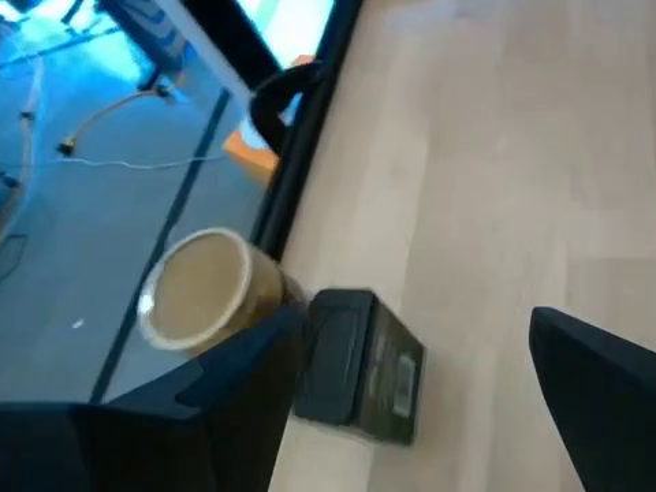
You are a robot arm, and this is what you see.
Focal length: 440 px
Does the tan-topped jar appear to the left or to the right of the dark rectangular packet in the frame?
Answer:
left
Would a 2 inches forward shift leave the gripper's fingertips short of the tan-topped jar? True or false?
Answer:
true
